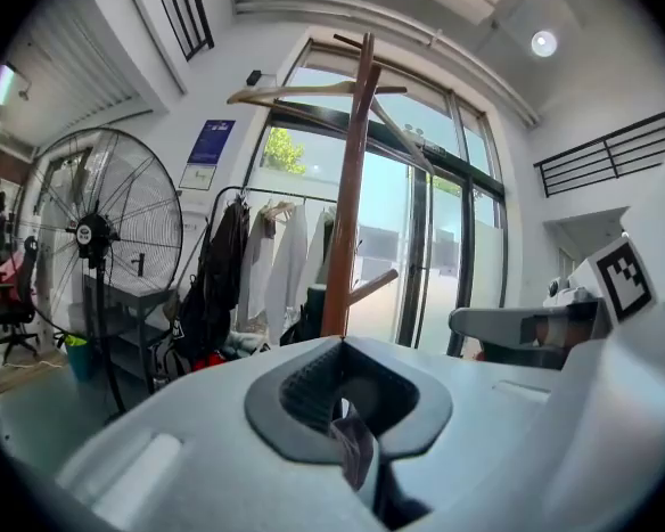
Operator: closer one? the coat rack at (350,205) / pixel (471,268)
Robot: The coat rack at (350,205)
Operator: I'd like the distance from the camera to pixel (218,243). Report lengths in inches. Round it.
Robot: 33 in
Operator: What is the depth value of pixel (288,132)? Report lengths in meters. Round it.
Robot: 1.49 m
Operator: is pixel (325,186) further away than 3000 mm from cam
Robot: Nope
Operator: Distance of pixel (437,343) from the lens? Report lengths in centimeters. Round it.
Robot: 172 cm
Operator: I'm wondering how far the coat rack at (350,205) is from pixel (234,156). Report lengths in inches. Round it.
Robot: 55 in
